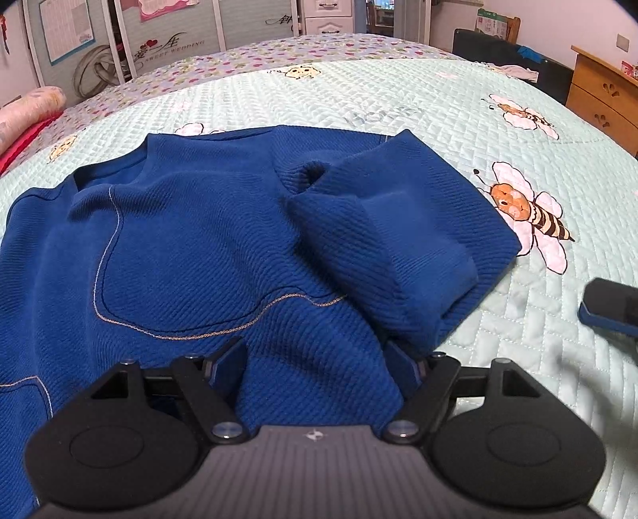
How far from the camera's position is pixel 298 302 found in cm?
14.3

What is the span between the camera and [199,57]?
93.1 centimetres

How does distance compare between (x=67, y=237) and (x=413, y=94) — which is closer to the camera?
(x=67, y=237)

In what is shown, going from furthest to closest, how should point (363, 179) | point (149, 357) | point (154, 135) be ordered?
1. point (154, 135)
2. point (363, 179)
3. point (149, 357)

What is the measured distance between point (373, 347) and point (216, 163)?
227 mm

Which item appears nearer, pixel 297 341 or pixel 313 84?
pixel 297 341

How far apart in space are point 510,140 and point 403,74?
31.5 cm

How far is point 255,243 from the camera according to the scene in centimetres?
17.1

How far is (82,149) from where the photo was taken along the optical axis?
1.348 ft

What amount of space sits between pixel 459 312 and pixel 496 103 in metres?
0.487

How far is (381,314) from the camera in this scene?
0.130 meters

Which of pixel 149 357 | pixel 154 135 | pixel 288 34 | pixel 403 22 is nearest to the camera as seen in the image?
pixel 149 357

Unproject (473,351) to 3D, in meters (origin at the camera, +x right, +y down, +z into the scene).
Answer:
(0.087, 0.044, 0.141)

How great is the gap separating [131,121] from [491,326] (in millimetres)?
644

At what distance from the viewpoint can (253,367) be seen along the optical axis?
0.130m

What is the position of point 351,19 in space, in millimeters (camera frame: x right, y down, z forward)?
(283, -1900, 1624)

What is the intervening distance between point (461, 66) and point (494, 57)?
1.111 metres

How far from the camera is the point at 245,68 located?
25.32 inches

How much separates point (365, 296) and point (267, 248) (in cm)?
6.5

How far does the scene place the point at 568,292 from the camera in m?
0.153

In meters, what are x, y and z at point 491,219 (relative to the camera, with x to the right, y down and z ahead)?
(0.126, -0.037, 0.182)

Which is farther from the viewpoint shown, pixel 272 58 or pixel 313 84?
pixel 272 58

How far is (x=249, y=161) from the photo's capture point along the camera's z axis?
26.0cm
